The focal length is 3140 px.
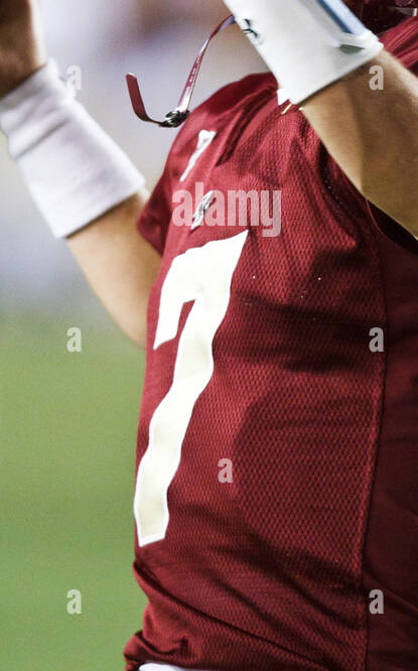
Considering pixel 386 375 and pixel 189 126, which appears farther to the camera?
pixel 189 126

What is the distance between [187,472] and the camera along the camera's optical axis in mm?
2946

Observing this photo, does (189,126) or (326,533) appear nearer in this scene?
(326,533)

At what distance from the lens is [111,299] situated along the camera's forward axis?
3.71m

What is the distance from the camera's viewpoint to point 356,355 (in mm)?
2823

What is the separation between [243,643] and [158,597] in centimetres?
20

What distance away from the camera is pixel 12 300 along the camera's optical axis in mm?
18054

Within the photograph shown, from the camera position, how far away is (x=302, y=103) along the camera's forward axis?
258cm

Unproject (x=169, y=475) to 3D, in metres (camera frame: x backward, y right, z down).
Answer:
(-2.99, -0.04, 0.13)

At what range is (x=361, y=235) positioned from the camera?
2.78 metres

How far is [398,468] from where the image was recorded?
9.26ft

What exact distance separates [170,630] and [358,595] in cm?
22

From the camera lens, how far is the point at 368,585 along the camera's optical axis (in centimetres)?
280

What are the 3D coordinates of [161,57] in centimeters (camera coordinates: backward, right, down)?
(-1650, -25, -146)

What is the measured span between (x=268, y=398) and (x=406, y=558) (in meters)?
0.19

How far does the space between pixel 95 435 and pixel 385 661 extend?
399 inches

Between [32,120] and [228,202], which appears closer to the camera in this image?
[228,202]

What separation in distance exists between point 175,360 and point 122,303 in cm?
63

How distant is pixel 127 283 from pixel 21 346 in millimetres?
13553

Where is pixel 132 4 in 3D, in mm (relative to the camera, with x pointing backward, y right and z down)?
(-17166, -420, -1815)

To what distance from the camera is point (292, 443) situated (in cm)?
283
